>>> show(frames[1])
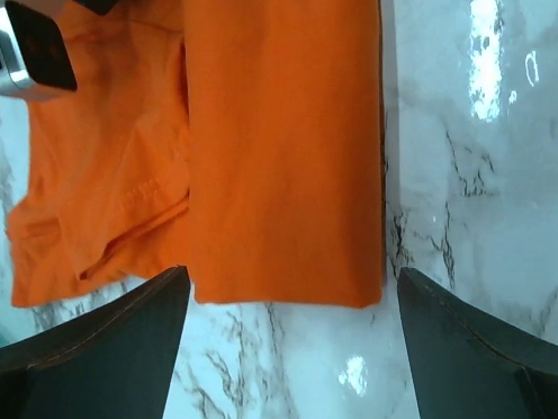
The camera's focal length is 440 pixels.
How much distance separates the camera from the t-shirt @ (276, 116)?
0.180 m
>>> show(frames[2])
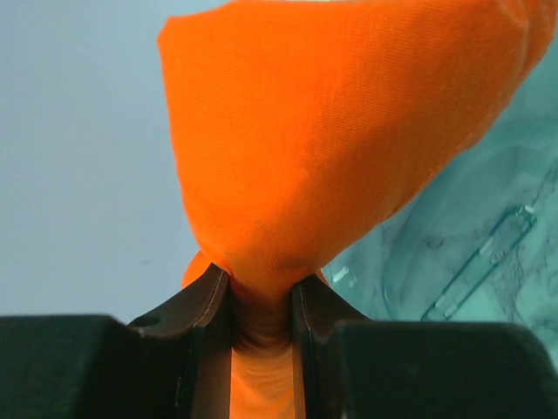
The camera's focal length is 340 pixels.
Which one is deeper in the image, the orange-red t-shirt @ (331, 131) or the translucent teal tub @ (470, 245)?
the translucent teal tub
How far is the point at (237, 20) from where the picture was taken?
0.080 m
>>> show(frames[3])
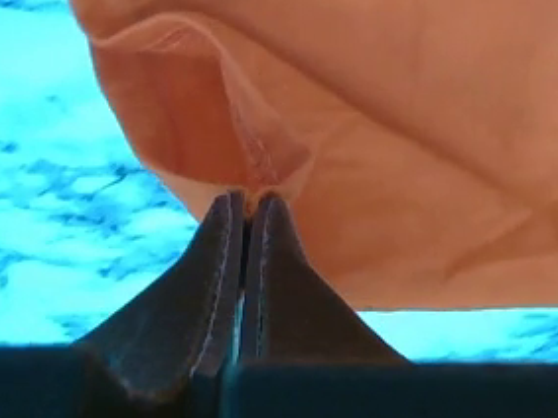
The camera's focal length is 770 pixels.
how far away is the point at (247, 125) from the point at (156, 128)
0.025 m
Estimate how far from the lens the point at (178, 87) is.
0.200 m
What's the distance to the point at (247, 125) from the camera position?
0.195 m
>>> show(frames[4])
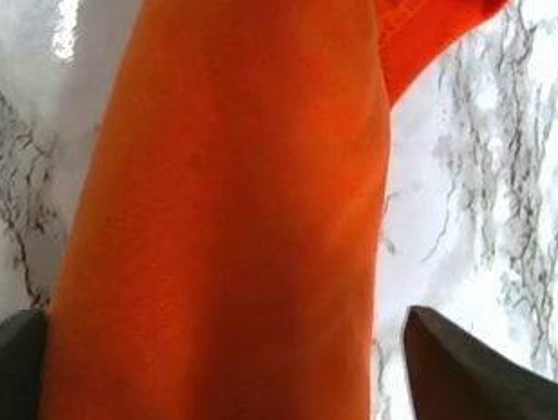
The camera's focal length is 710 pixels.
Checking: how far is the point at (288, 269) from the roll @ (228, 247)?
0.012 m
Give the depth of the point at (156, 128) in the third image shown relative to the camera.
0.203 m
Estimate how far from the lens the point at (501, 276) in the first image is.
0.160 m
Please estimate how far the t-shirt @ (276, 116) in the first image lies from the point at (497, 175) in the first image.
0.089 m
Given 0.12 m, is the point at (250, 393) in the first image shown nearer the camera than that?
no
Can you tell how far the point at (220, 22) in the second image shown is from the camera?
0.081 m
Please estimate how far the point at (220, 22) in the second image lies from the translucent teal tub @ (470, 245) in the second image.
0.187 m
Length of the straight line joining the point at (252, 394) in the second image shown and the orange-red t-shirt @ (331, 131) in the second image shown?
0.100 m
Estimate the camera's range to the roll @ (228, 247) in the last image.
0.136 m
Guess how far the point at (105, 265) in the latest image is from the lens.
0.132 m
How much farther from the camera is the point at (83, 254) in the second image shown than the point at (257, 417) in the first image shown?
0.045 m
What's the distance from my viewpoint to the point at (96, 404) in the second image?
0.039 m
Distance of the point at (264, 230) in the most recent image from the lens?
0.138 m
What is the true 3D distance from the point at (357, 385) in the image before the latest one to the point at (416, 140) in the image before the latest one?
0.178 m
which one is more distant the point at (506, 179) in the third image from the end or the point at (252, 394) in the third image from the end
the point at (506, 179) in the third image from the end
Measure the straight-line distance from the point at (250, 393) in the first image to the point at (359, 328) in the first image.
0.081 m
